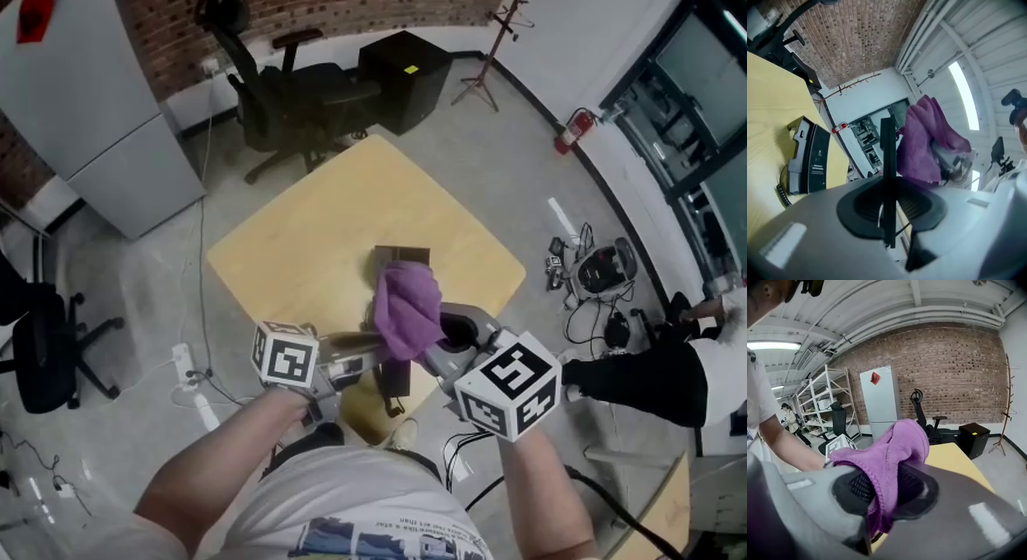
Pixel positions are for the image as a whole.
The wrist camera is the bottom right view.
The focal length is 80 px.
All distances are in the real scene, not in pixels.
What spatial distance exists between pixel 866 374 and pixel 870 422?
72.9 centimetres

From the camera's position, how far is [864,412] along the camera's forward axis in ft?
6.67

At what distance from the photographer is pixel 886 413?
121.8 cm

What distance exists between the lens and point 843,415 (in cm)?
124.6

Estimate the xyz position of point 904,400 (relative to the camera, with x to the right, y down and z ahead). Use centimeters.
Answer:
(35.7, -38.9, 162.0)

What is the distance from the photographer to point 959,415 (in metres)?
1.30

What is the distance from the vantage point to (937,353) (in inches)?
43.57

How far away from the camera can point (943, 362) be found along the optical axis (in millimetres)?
1127

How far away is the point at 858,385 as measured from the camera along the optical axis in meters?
1.84

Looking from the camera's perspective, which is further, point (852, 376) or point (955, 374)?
point (852, 376)

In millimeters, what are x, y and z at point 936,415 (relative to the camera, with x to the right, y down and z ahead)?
(971, -80, 1491)

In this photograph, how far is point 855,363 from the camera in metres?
1.67

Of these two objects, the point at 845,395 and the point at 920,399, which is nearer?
the point at 920,399

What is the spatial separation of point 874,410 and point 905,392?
2.443 ft

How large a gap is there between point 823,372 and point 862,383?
1.03 metres

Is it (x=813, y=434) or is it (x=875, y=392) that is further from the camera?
(x=813, y=434)

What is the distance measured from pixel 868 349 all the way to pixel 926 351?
47.09 inches
